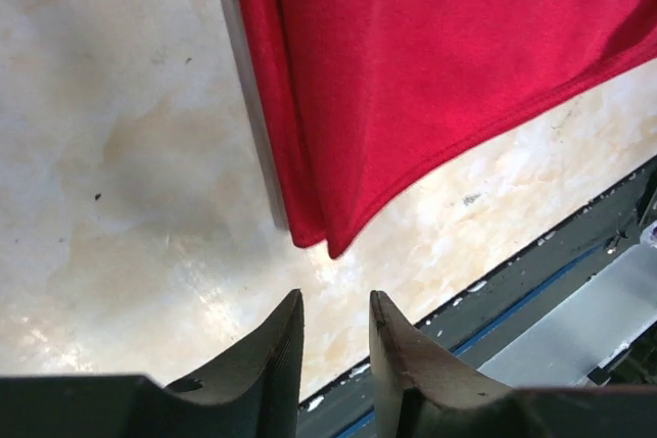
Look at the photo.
**how far sideways is the cloth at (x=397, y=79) from the tool tip**
Right 0.019 m

**How far ahead of the fingertips, along the gripper's axis, is the cloth?**
~0.051 m

